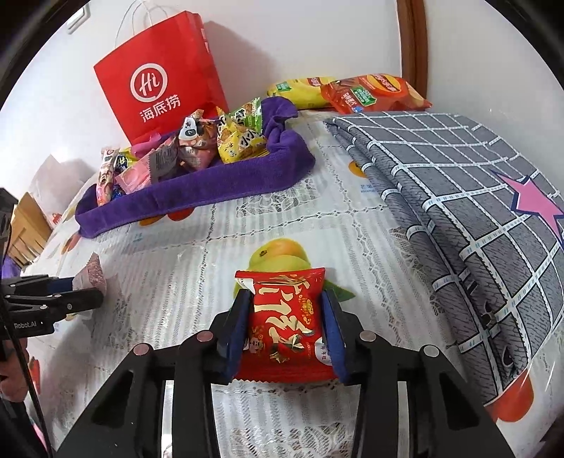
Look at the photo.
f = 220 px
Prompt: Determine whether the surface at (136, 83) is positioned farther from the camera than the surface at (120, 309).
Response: yep

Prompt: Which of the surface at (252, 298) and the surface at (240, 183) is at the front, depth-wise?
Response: surface at (252, 298)

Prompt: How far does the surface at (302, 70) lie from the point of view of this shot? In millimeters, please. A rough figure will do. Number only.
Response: 393

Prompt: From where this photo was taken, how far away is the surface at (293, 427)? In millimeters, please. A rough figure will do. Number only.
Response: 80

